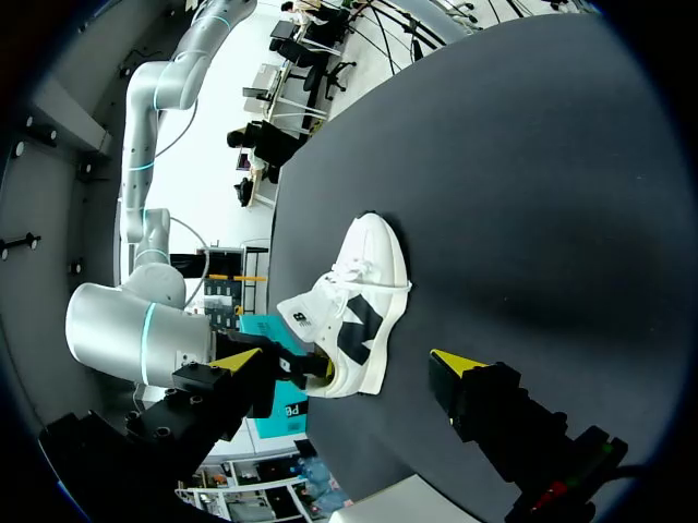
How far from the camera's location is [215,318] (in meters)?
2.64

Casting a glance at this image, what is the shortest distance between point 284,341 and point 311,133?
10.579ft

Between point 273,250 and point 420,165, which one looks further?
point 273,250

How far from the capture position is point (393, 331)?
0.32 metres

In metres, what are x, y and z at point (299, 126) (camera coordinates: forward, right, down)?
(3.065, -0.738, -2.196)

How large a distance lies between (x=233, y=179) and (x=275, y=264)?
8.277 ft

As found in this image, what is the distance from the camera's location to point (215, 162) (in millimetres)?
2624

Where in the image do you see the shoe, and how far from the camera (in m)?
[354, 295], 0.292 m

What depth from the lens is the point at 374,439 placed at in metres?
0.33

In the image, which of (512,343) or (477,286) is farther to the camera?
(477,286)

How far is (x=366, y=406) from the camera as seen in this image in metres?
0.36

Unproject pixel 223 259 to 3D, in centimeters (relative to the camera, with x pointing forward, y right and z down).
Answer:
(245.0, -146.2, -9.0)

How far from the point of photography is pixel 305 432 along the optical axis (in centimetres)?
60.9

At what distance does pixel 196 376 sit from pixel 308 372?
10.18 inches

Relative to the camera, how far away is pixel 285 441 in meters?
2.40

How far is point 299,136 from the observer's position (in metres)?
3.15

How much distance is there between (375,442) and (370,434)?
0.84 inches

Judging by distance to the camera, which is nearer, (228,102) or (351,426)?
(351,426)
